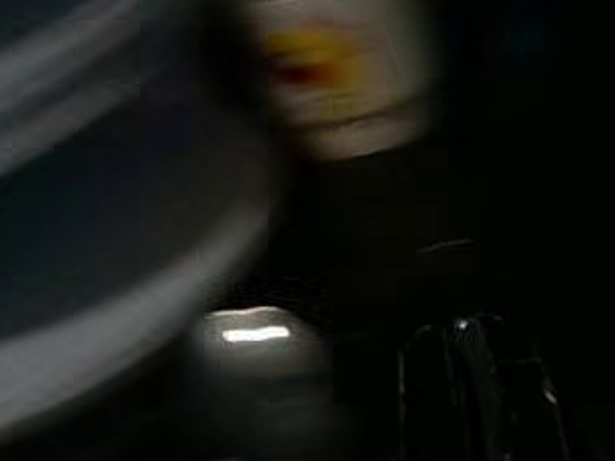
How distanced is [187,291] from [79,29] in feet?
0.316

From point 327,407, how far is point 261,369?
25mm

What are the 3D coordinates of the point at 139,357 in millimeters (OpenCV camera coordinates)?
(-58, 44, 290)

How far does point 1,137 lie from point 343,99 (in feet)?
0.482

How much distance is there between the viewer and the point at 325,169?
1.202ft

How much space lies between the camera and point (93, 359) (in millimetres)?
284

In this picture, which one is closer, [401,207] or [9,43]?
[9,43]

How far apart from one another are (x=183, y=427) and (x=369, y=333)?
6.8 centimetres

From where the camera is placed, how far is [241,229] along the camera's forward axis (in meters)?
0.318

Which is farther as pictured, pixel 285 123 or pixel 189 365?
pixel 285 123

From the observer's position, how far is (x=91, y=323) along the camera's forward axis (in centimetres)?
29.3

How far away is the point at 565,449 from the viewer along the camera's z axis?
7.7 centimetres

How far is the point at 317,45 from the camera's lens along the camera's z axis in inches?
12.75

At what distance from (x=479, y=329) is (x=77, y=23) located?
7.69 inches

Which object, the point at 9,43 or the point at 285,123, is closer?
the point at 9,43

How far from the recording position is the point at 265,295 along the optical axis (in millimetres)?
311

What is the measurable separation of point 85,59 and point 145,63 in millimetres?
24

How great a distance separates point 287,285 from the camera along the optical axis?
0.311 meters

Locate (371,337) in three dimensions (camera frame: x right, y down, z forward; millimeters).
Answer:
(22, 36, 272)

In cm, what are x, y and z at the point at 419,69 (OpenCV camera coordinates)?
(4.8, -6.9, 34.2)

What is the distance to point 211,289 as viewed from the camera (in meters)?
0.302
